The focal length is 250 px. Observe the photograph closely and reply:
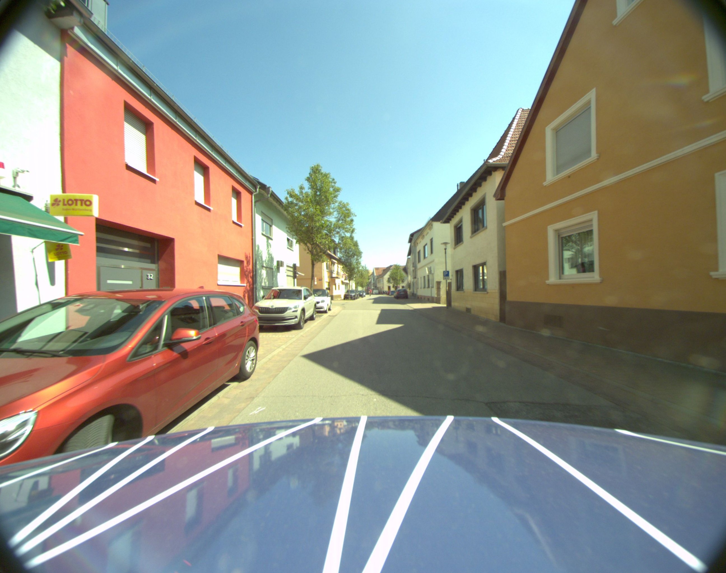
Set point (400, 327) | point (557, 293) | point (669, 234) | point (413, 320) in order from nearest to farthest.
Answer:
1. point (669, 234)
2. point (557, 293)
3. point (400, 327)
4. point (413, 320)

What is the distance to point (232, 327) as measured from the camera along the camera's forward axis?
4410mm

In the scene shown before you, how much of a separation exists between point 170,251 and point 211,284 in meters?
2.15

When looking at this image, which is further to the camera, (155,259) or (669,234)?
(155,259)

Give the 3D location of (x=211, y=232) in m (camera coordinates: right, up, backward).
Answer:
(-5.89, 2.18, -9.85)

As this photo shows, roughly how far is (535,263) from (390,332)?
7599 mm

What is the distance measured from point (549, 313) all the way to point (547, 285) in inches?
33.5

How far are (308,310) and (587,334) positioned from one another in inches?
360

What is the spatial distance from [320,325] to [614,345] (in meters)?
10.0

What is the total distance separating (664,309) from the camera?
4996 millimetres

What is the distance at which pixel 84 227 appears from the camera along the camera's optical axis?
527cm

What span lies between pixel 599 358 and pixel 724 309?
7.98 feet

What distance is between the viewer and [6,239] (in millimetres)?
3385

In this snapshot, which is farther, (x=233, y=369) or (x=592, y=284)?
(x=592, y=284)

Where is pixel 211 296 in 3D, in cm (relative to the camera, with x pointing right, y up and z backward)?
(-585, -26, -973)

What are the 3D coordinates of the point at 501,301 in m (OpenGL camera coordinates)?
(5.67, -0.49, -10.57)

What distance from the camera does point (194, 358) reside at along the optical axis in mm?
2888

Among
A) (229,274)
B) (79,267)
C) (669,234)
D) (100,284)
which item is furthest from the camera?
(229,274)

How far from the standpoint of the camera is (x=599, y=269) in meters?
6.26

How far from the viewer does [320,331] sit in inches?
410

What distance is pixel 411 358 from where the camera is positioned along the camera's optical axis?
830 cm

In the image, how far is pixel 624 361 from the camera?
565 cm

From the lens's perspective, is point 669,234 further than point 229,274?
No
